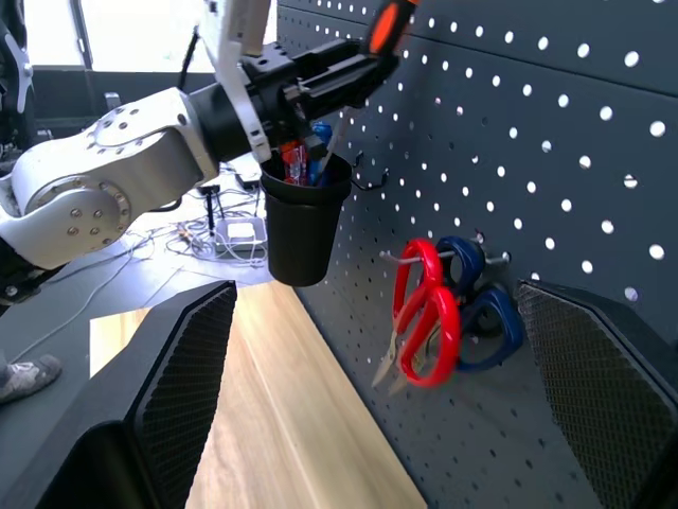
point [210, 330] depth value (cm) = 8.6
3D dist point [372, 74] to point [207, 332] (cm) = 22.7
point [200, 395] depth (cm) = 7.9
measured depth of point [213, 164] (cm) = 26.5
point [207, 332]/point [609, 138] farther from lens = point [609, 138]
